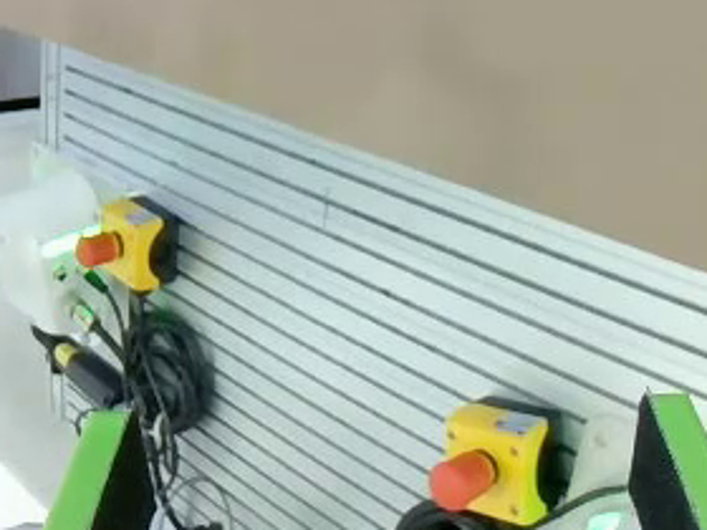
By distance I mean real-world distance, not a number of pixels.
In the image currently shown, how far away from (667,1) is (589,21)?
0.152 feet

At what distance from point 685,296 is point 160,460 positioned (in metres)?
0.696

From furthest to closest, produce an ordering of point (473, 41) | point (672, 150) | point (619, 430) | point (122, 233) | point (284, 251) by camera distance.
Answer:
point (122, 233) > point (284, 251) > point (619, 430) > point (473, 41) > point (672, 150)

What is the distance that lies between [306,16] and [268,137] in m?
0.267

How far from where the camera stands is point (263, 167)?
86.3cm

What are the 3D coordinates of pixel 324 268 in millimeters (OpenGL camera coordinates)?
(-27, -4, -837)

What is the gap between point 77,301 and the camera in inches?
41.40

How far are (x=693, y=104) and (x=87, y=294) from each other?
0.797 metres

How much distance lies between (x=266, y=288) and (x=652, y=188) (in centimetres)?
51.2

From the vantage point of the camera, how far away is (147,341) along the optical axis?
3.393 ft

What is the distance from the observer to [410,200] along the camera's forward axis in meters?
0.746

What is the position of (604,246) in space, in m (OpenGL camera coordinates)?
(0.178, 0.011, -0.632)

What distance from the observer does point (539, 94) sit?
19.14 inches

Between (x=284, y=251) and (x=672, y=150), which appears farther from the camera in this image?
(x=284, y=251)

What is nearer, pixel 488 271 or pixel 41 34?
pixel 488 271

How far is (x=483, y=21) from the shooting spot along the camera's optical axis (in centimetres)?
49.7

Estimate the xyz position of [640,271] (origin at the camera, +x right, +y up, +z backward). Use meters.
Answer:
(0.199, -0.007, -0.617)

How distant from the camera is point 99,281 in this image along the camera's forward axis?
3.399ft

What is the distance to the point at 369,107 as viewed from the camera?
0.573 metres

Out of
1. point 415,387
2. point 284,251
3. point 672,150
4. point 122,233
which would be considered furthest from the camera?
point 122,233

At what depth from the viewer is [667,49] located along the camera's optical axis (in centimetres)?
42.7

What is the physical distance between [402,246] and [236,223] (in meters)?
0.218

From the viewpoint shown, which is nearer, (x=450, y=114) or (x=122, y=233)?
(x=450, y=114)
